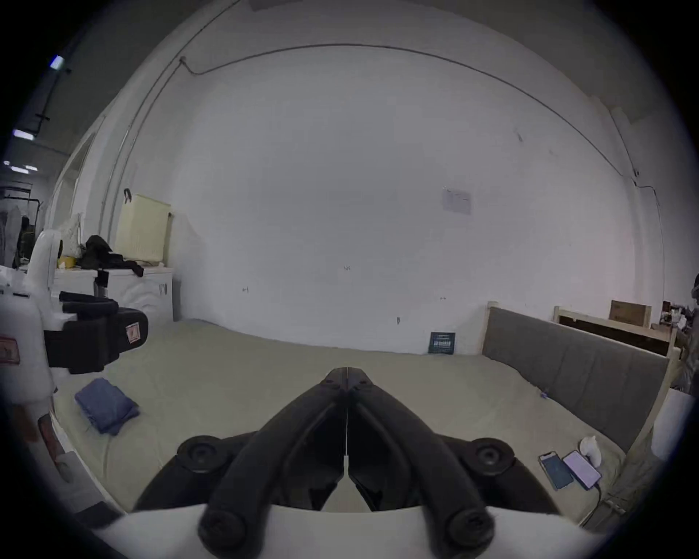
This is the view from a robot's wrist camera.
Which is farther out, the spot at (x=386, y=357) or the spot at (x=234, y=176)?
spot at (x=234, y=176)

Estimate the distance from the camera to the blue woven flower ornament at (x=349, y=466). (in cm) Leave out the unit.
Not found

